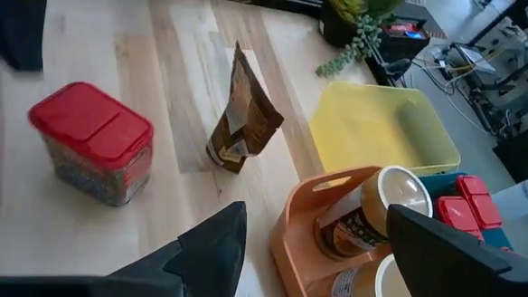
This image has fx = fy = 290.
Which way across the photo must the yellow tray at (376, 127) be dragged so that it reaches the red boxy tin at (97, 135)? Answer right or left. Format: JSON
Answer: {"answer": "left"}
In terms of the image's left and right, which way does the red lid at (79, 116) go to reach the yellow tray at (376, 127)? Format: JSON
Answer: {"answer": "right"}
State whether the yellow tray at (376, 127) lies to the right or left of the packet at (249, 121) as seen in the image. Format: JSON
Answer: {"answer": "right"}
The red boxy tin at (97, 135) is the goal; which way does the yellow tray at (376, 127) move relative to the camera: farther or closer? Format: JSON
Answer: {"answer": "closer"}
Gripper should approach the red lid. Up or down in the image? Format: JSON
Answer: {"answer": "up"}
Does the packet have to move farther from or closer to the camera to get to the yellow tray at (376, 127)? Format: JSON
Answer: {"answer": "farther"}
